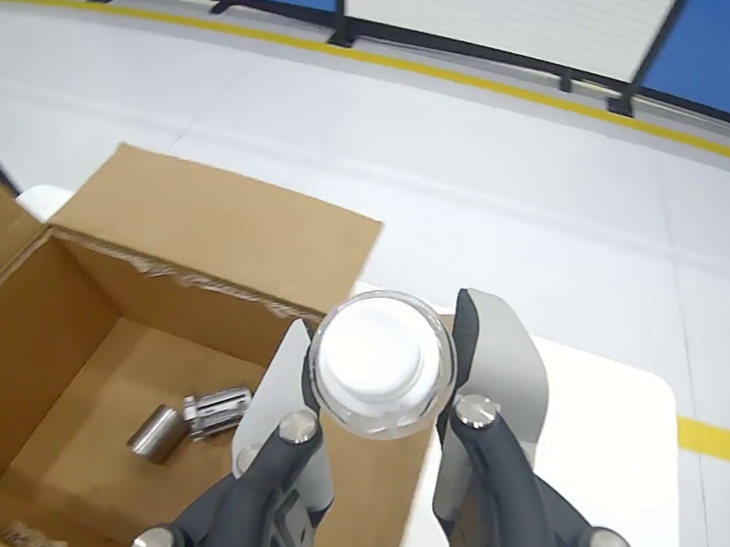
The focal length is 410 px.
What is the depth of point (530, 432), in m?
0.093
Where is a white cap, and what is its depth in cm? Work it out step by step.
Pixel: (379, 365)
Edges: (318, 353), (440, 360)
Size in pixels = sqrt((440 - 318)^2 + (360 - 353)^2) = 122 px
Real size: about 3.1 cm
Distance = focal length * real size / size in pixels = 410 * 3.1 / 122 = 10.4 cm
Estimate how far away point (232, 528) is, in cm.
6.9
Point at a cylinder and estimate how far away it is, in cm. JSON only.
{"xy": [153, 433], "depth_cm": 40.1}
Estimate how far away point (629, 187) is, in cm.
169.4
